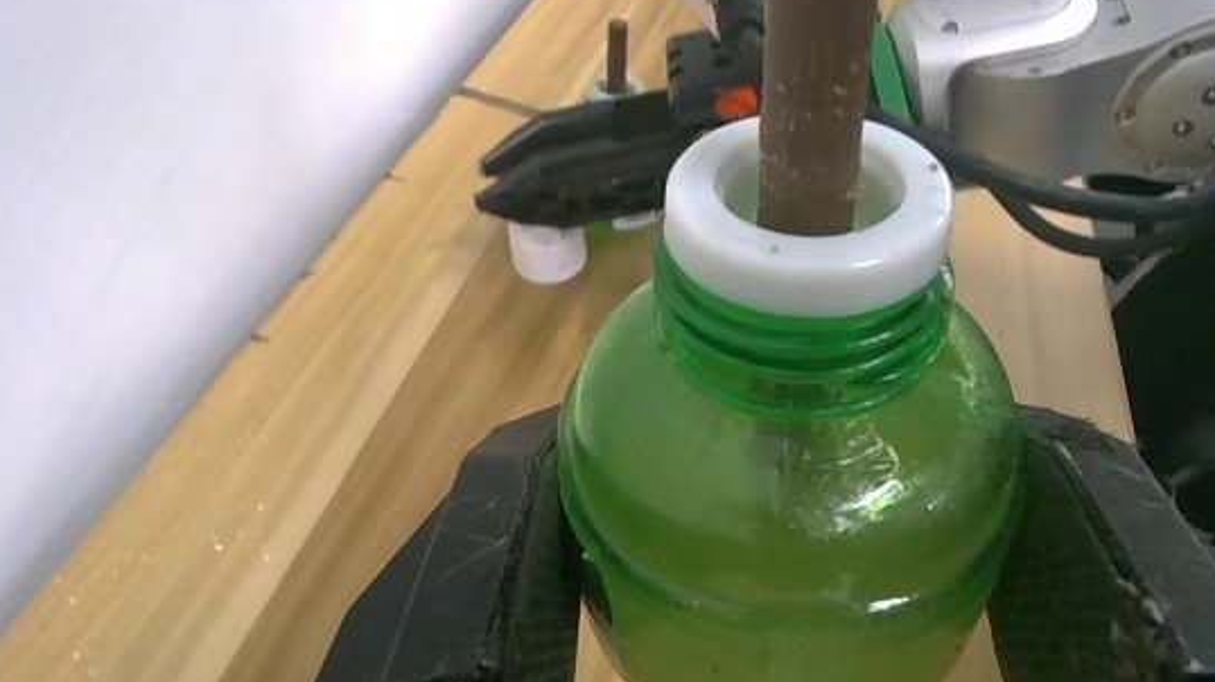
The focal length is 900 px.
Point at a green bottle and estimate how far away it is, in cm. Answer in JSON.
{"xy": [789, 439], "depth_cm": 6.7}
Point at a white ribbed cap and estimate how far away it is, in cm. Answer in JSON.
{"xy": [750, 265], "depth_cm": 5.9}
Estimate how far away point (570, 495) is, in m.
0.08
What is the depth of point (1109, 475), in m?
0.07
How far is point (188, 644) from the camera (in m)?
0.23
